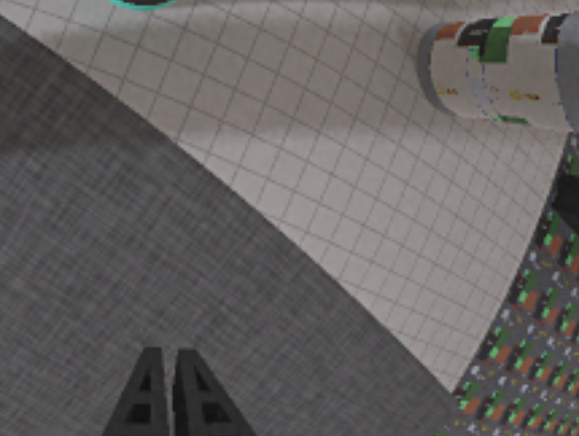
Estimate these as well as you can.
true distance the point at (297, 321) to the point at (259, 114) (mm):
146
the point at (407, 213) range from camera (mm):
347
farther from viewpoint the point at (281, 205) vs the point at (157, 111):
point at (281, 205)
distance camera to the point at (297, 321) (mm):
328
